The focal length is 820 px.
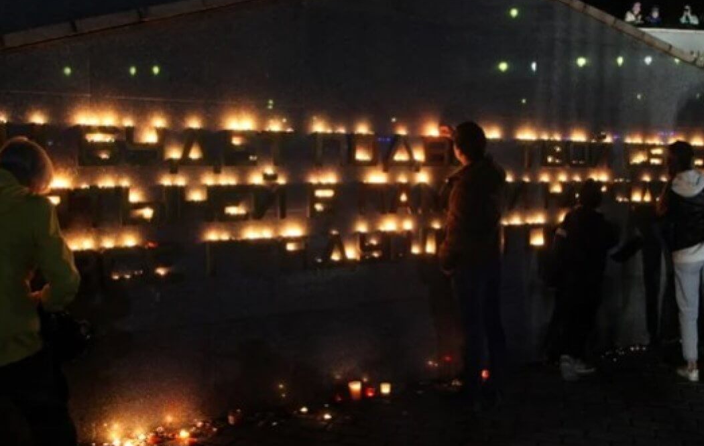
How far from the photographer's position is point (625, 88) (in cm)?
853

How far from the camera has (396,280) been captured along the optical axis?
276 inches

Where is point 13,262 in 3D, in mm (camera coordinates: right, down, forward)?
(-1573, 185, 3808)

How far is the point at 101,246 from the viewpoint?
5478 mm

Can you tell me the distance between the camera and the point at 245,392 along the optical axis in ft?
20.3

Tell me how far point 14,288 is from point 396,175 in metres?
3.80

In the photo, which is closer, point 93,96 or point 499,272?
point 93,96

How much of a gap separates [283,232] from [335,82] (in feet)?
4.21

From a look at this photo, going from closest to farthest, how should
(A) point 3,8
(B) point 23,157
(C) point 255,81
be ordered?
(B) point 23,157 < (A) point 3,8 < (C) point 255,81

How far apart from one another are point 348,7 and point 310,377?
299 centimetres

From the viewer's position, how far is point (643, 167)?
28.6ft

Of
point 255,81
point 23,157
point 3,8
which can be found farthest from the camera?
point 255,81

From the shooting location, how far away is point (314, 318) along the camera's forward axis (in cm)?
654

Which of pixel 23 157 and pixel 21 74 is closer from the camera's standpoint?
pixel 23 157

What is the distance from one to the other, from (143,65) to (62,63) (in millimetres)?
547

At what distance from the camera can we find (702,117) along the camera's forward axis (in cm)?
910

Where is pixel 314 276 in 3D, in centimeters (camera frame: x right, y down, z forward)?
(-30, 43, 651)

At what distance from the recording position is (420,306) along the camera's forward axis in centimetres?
717

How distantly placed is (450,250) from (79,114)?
2900 mm

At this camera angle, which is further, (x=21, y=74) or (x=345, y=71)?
(x=345, y=71)

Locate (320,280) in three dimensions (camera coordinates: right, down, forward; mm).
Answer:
(-255, 459, 6544)

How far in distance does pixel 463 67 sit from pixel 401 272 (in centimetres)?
196

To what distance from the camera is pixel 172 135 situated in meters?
5.75
